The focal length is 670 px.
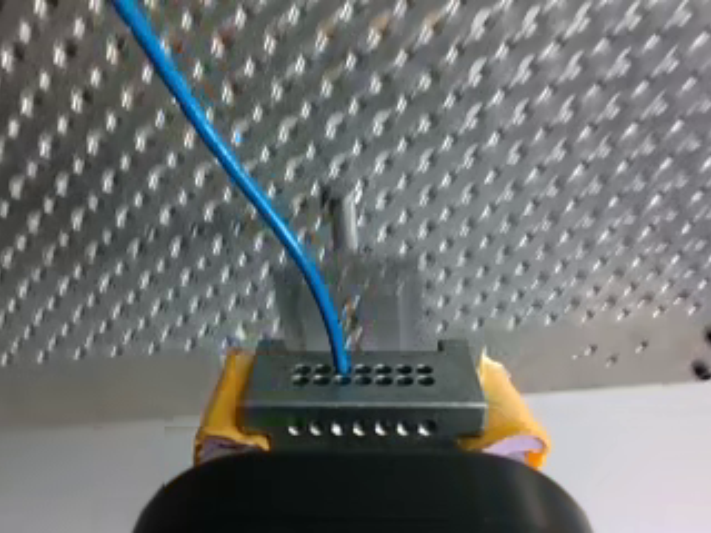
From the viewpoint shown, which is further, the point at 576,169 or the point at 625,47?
the point at 576,169

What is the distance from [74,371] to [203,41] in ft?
0.703

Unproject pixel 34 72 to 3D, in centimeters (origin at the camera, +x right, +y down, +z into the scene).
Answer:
(-12.5, -7.5, 26.3)

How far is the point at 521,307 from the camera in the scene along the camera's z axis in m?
0.366

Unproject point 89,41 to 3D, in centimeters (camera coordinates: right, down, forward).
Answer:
(-10.0, -8.5, 25.6)

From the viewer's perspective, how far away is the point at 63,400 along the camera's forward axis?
1.297ft

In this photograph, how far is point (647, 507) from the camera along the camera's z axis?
0.527 metres

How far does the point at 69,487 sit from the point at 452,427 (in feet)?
1.392

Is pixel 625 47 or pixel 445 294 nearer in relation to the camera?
pixel 625 47

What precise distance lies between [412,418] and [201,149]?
0.681ft

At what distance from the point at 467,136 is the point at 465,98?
18 mm

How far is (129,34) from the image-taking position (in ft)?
0.840

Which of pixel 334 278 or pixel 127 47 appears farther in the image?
pixel 127 47

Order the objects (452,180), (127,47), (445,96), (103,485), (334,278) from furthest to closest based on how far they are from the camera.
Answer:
(103,485) > (452,180) > (445,96) > (127,47) > (334,278)

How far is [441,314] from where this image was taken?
366 millimetres

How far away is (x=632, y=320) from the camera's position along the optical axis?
37.9 centimetres

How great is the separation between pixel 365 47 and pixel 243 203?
0.298 feet

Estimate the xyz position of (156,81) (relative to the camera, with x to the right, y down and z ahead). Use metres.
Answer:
(-0.079, -0.074, 0.269)

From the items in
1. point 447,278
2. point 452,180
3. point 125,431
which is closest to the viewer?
point 452,180

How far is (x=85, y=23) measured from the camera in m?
0.252

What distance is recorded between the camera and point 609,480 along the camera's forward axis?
1.638 ft

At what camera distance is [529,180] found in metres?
0.312

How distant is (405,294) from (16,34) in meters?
0.177
